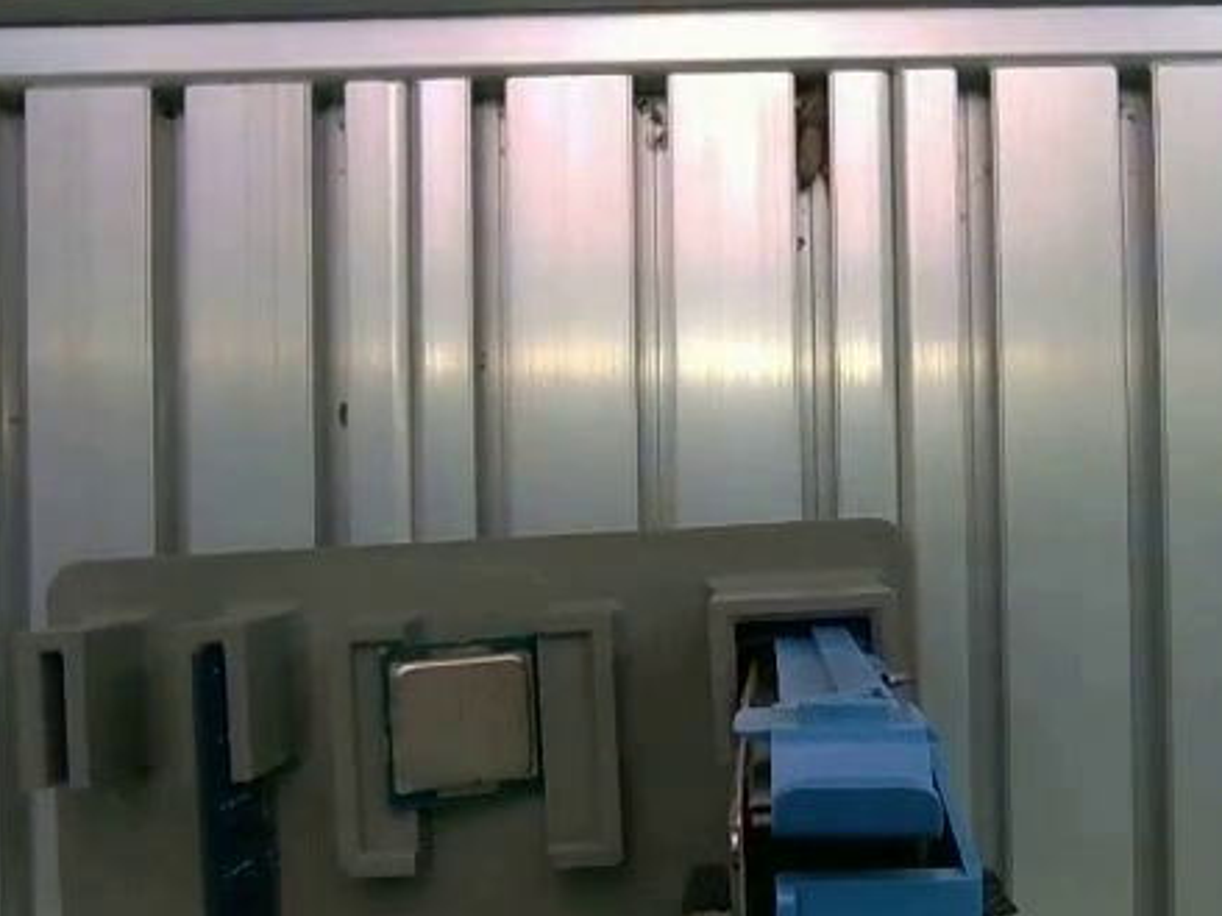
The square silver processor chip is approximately 32mm in width.
